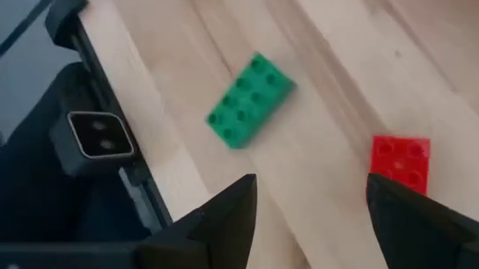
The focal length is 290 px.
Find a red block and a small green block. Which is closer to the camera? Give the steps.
Red block: at (400, 153), depth ≈ 16.6 cm
Small green block: at (259, 90), depth ≈ 19.8 cm
Compare the depths: 16.6 < 19.8
Answer: red block
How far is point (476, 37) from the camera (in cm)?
16.8
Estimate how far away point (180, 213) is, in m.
0.24
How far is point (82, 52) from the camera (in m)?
0.28
